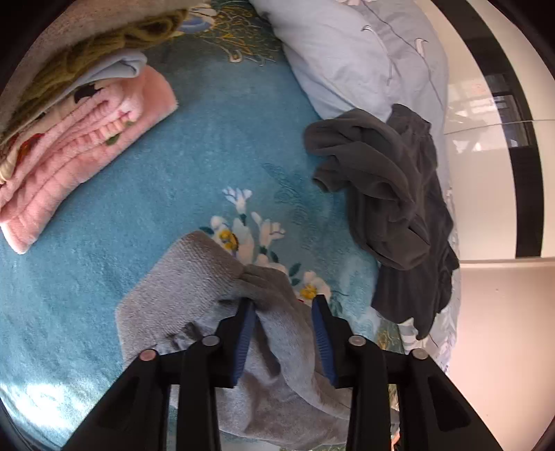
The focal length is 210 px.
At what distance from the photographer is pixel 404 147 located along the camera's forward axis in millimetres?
281

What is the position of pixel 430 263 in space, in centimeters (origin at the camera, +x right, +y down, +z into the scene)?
(35.9, 4.7, 41.7)

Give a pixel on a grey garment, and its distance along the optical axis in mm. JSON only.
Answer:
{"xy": [194, 298], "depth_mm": 111}

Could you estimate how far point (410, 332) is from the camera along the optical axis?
1.435 ft

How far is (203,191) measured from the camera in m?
0.211

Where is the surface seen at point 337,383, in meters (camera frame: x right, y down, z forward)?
(0.020, 0.049, 0.061)

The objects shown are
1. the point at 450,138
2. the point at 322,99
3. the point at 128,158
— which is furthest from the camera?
the point at 450,138

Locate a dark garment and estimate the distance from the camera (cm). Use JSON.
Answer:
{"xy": [389, 194], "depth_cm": 24.5}

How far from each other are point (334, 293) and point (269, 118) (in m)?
0.276

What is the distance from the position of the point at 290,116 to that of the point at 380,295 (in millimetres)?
357

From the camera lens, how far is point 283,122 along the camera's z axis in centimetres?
27.6

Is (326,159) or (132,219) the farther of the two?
(326,159)

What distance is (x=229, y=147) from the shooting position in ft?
0.748

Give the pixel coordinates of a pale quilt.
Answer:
(347, 51)

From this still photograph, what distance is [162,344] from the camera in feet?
0.374

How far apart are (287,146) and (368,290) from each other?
0.955 ft

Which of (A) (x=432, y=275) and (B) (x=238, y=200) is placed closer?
(B) (x=238, y=200)

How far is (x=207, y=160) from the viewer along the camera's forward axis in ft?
0.699

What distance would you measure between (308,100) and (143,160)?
0.286 metres

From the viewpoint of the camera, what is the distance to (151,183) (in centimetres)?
17.7
